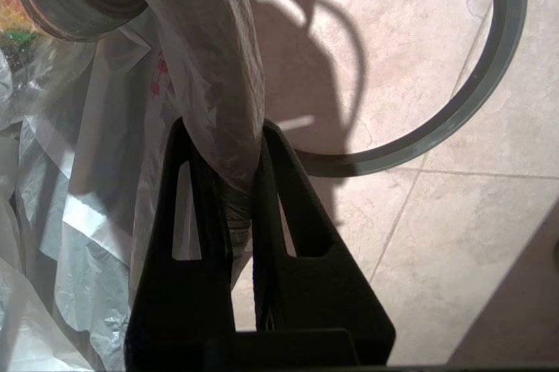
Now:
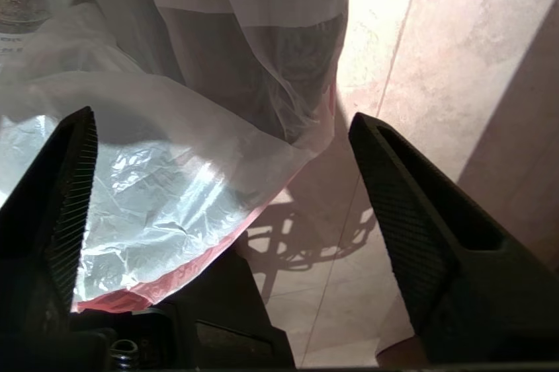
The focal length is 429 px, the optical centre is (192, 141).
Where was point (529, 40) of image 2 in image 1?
[520, 249]
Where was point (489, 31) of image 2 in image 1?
[481, 235]
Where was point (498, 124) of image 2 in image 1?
[487, 319]
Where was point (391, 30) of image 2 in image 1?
[387, 219]
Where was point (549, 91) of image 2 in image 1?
[540, 297]
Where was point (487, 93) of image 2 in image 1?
[478, 289]
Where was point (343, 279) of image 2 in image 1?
out of view
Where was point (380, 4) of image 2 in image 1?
[377, 196]
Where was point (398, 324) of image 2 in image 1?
out of view
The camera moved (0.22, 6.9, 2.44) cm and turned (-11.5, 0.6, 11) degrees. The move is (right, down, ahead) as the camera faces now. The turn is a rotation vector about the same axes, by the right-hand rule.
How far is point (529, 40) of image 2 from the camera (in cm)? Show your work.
In image 1: (520, 249)
Lens distortion: too large to triangulate
Depth by eye ≈ 49.9 cm
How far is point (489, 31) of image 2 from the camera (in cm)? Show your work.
In image 1: (481, 235)
Lens distortion: too large to triangulate
Depth by eye ≈ 48.0 cm
